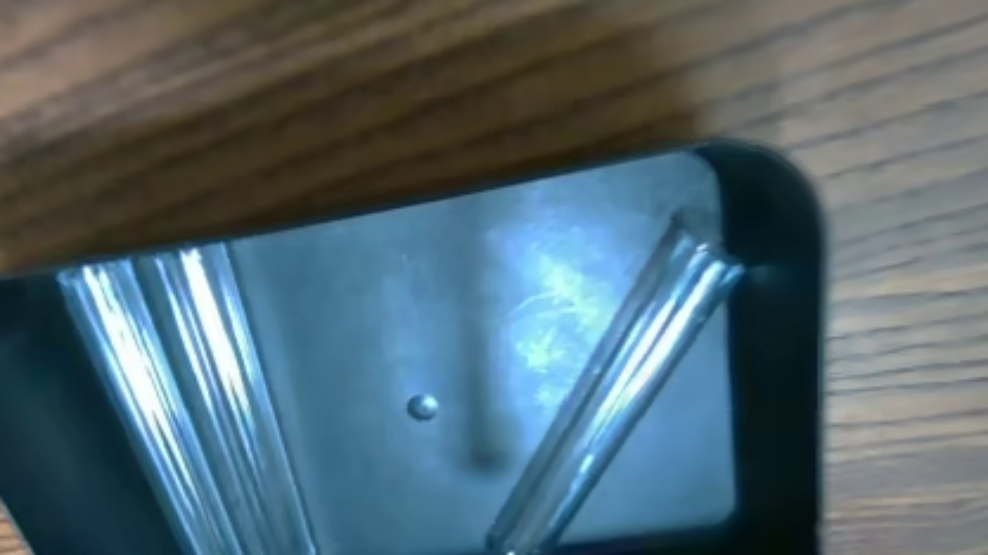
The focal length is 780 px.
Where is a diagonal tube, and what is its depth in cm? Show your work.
Position in the image: (607, 402)
Edges: (575, 391), (636, 427)
Apparent size = √((636 − 575)² + (427 − 391)²) = 71 px
Real size ≈ 1.9 cm
Depth = focal length × real size ÷ apparent size = 780 × 1.9 ÷ 71 = 20.9 cm
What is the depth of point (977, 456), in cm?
21.3
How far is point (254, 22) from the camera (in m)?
0.163
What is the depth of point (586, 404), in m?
0.202
